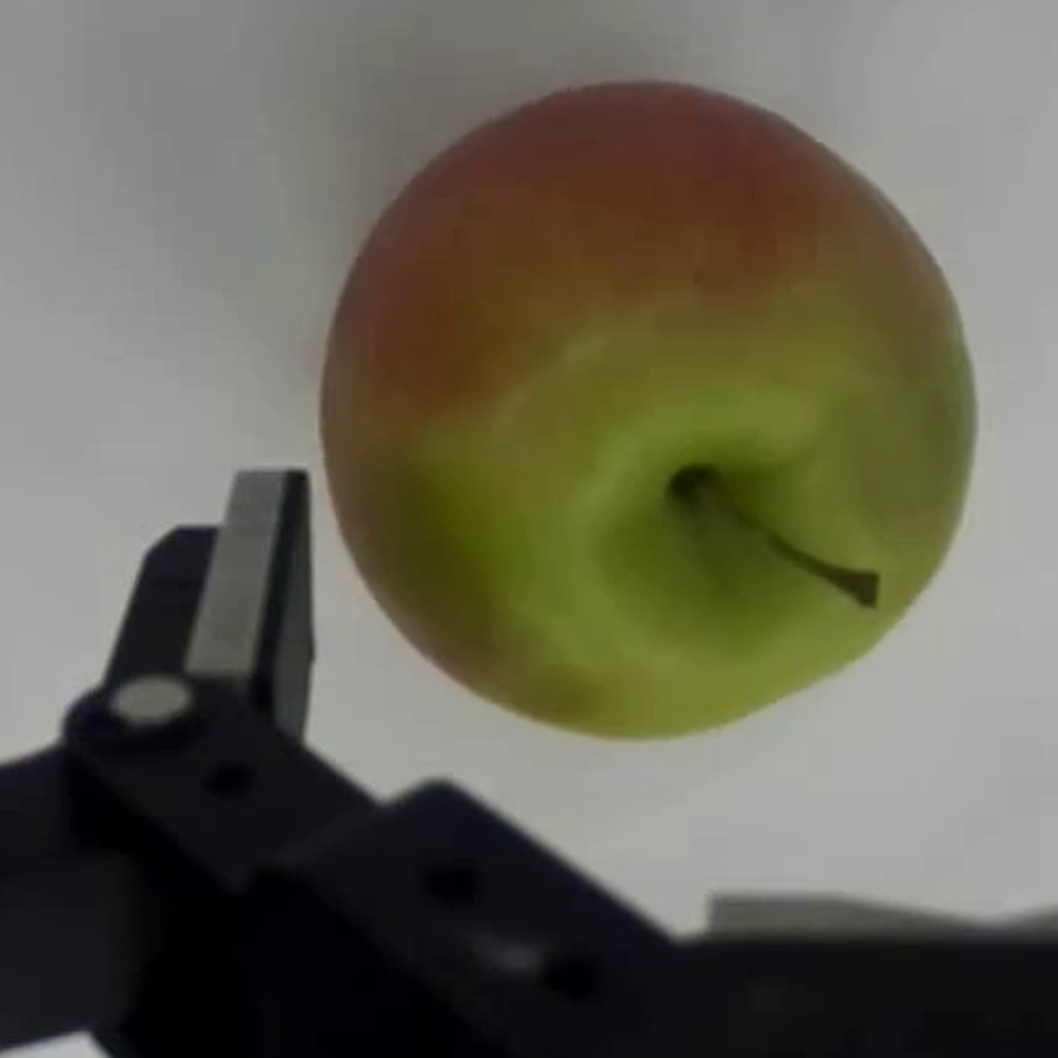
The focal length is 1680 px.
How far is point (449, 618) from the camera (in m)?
0.156
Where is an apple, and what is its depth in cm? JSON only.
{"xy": [635, 400], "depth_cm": 14.7}
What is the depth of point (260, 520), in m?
0.149
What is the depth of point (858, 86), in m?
0.207
